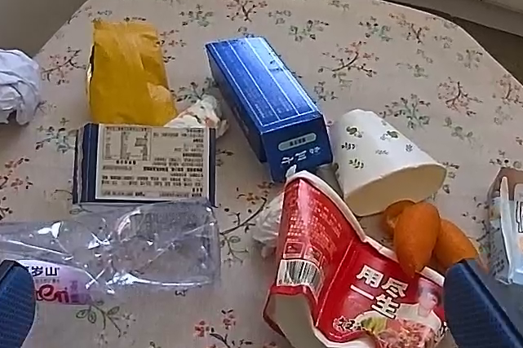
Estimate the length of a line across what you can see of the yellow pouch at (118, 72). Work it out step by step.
Actual size ~ 6.4 cm
Edges: (91, 71), (165, 75)
Apparent size = sqrt((165 - 91)**2 + (75 - 71)**2) = 74 px
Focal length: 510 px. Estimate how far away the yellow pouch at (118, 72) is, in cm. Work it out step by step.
Depth = focal length * actual size / apparent size = 510 * 6.4 / 74 = 44.1 cm
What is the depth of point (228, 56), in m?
0.428
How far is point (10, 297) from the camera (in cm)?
9.6
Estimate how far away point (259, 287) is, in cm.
32.2
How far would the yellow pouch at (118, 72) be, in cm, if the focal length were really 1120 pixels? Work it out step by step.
Depth = focal length * actual size / apparent size = 1120 * 6.4 / 74 = 96.9 cm
